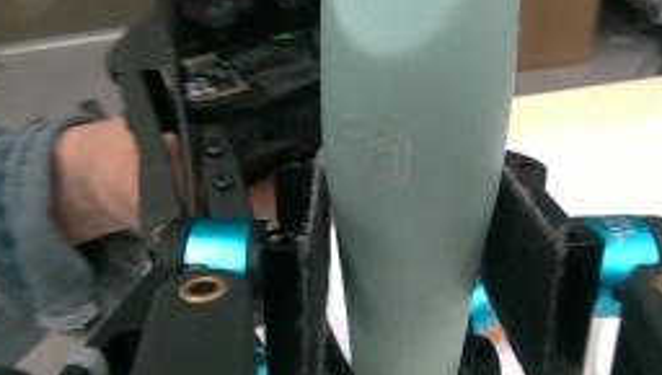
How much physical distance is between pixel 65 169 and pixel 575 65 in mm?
1922

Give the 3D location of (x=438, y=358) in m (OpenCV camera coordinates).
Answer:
(0.018, 0.029, 0.095)

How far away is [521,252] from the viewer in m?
0.081

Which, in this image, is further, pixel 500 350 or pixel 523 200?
pixel 500 350

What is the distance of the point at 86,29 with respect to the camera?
254.5 cm

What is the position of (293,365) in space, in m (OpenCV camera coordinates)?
(-0.005, 0.025, 0.078)

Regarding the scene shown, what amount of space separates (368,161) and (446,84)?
0.050ft

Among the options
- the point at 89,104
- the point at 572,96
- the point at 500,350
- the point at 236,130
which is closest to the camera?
the point at 236,130

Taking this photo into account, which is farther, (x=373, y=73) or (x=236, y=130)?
(x=236, y=130)

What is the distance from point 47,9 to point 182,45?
2709 mm

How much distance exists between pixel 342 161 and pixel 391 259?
0.055ft

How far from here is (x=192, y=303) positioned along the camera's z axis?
66mm

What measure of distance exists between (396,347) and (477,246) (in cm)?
2.2

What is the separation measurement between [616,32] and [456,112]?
228.0 centimetres

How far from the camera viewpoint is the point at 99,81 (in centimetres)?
216.8

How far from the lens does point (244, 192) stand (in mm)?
142

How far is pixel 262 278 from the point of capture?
7.6 centimetres

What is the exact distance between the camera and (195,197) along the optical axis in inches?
5.61

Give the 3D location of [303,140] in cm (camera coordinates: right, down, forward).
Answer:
(-0.8, -1.5, 17.5)

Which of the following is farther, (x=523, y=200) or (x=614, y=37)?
(x=614, y=37)

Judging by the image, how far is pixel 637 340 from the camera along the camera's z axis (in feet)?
0.205

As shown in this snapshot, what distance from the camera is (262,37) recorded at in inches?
6.18

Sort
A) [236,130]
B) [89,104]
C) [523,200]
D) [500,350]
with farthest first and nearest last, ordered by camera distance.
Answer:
[89,104]
[500,350]
[236,130]
[523,200]
